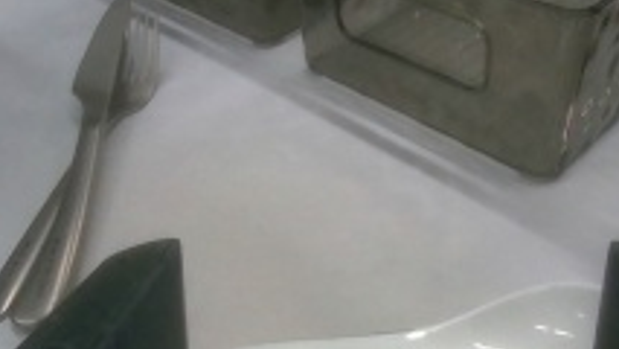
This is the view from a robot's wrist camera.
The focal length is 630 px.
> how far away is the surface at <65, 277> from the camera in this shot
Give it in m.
0.248 m
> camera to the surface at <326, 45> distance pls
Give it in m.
0.321 m
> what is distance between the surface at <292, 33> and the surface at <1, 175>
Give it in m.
0.174 m
